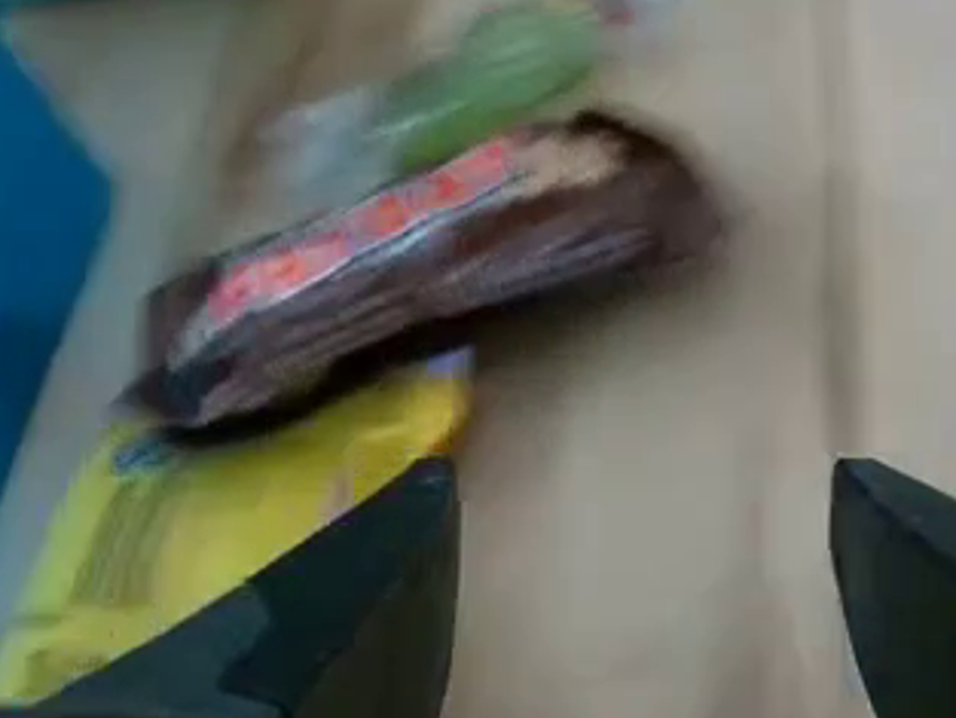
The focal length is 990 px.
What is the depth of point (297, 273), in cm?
15.5
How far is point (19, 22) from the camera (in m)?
0.273
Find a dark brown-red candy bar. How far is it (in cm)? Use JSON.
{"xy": [566, 209], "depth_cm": 14.8}
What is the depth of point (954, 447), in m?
0.132
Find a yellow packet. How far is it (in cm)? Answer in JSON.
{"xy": [178, 517], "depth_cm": 15.5}
